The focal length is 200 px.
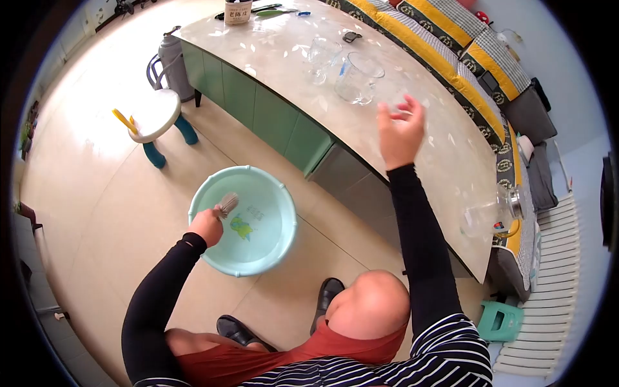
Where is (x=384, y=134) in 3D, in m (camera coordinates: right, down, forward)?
(0.115, -0.108, 0.294)

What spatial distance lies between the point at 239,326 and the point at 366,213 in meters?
0.613

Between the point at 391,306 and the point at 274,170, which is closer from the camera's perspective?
the point at 391,306

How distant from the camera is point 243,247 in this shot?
24.31 inches

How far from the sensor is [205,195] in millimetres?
576

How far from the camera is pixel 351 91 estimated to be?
405mm

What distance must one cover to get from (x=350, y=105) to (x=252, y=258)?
0.519m

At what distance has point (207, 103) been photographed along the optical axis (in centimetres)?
71.7

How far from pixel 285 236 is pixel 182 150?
20.54 inches

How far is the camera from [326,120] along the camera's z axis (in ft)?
1.261

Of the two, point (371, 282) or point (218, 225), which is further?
point (218, 225)

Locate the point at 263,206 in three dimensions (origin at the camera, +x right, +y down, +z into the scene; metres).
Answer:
(-0.178, 0.018, 0.695)

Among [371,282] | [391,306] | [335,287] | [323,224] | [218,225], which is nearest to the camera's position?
[391,306]

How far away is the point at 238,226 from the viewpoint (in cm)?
66.6

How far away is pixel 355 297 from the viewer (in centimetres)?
33.9

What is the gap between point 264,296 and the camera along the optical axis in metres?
0.655

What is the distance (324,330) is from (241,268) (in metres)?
0.309

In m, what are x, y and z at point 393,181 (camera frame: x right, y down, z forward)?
(0.145, -0.036, 0.340)

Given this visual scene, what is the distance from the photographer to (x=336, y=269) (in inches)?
28.01

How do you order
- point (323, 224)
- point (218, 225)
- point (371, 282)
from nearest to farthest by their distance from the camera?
point (371, 282), point (218, 225), point (323, 224)

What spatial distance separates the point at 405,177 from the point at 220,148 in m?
0.671

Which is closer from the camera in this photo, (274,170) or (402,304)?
(402,304)

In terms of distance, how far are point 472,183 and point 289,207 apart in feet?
2.039
